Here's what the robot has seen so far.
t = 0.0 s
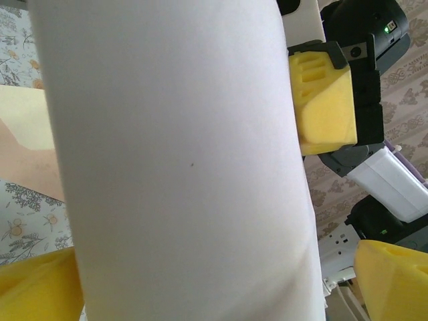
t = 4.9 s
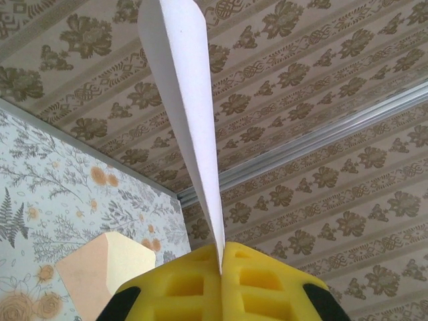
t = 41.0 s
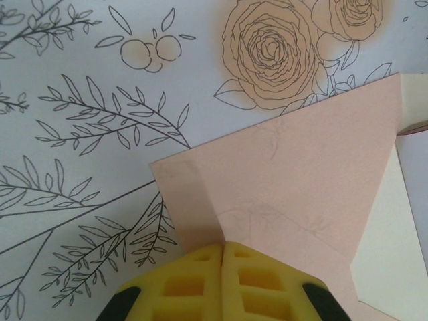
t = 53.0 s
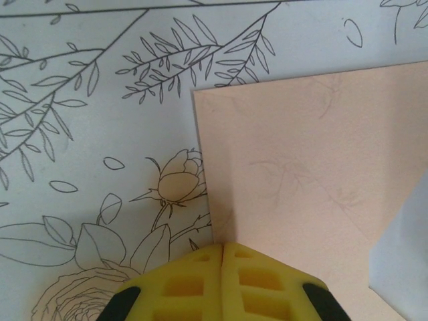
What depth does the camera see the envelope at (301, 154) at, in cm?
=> 9.2
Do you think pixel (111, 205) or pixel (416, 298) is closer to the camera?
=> pixel (111, 205)
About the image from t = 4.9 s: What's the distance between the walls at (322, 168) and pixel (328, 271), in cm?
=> 28.0
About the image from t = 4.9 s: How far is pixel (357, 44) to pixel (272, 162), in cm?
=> 38.9
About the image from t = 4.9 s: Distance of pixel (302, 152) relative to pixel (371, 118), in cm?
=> 21.3
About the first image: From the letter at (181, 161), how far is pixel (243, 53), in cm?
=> 3.4
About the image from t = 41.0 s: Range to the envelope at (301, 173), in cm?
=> 10.2
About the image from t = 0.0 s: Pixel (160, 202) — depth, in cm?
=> 6.6
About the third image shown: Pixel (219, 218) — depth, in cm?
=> 9.4
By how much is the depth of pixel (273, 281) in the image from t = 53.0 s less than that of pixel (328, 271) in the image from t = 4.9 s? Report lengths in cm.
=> 58.1
